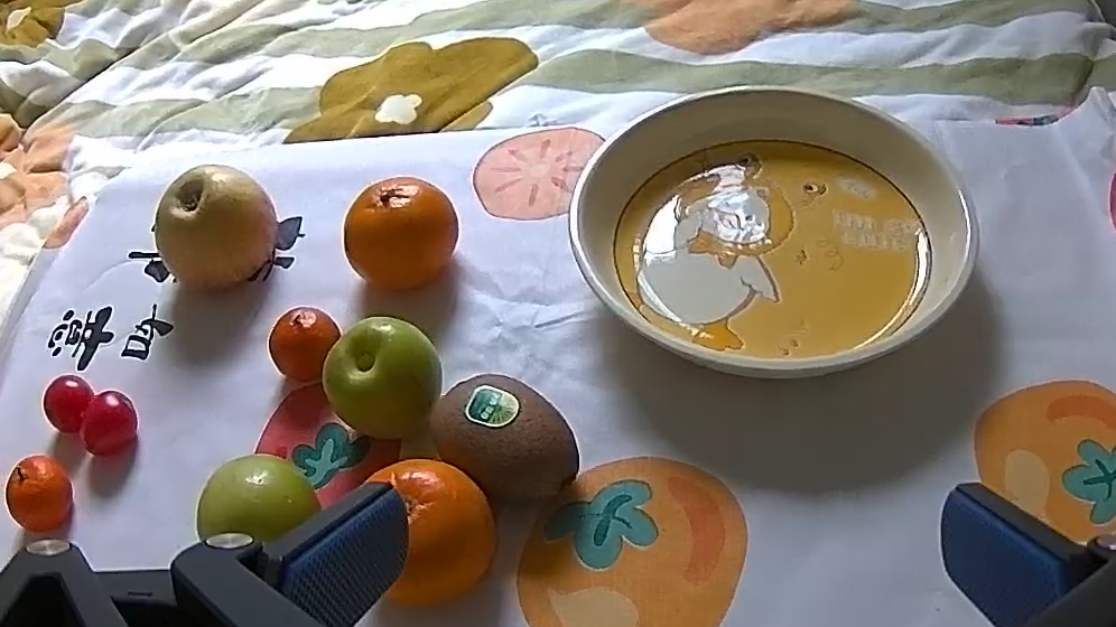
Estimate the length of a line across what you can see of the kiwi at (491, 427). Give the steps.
Physical span ~ 6.4 cm
Edge pixels: (445, 391), (567, 487)
Span in the image = sqrt((567 - 445)**2 + (487 - 391)**2) = 155 px
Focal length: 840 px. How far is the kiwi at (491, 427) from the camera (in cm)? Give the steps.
Distance = focal length * physical span / span in the image = 840 * 6.4 / 155 = 34.7 cm
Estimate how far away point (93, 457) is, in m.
0.356
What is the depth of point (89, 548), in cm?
32.2
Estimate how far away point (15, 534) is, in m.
0.324
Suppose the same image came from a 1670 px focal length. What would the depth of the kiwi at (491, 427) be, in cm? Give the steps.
Distance = focal length * physical span / span in the image = 1670 * 6.4 / 155 = 69.0 cm
